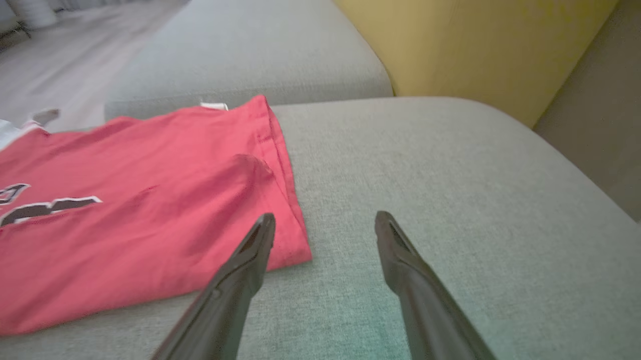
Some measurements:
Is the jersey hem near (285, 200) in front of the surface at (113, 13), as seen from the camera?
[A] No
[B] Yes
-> [B] Yes
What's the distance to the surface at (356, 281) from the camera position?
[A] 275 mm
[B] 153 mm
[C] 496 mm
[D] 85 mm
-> [B] 153 mm
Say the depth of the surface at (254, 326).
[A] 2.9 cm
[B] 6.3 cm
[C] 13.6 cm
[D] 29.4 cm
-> [C] 13.6 cm
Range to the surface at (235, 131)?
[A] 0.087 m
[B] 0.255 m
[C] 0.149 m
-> [B] 0.255 m
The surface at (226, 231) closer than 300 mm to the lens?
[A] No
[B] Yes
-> [B] Yes
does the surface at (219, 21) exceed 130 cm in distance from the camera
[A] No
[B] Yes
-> [A] No
